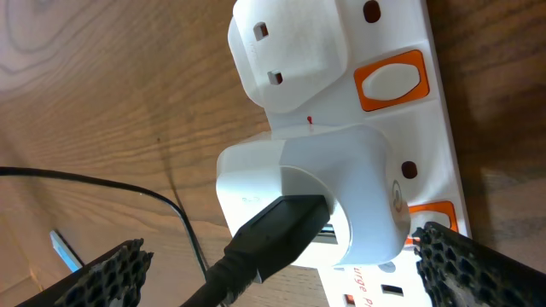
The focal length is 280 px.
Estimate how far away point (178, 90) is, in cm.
18.7
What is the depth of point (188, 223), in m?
0.240
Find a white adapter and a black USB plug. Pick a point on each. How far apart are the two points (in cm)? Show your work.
White adapter: pixel (336, 64), depth: about 9.4 cm
Black USB plug: pixel (268, 244), depth: about 6.0 cm
Offset across the image: about 5.5 cm
Depth offset = 9.4 - 6.0 = 3.4 cm
Total distance = sqrt(offset across the image^2 + depth offset^2) = sqrt(5.5^2 + 3.4^2) = 6.5 cm
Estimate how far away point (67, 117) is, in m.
0.310
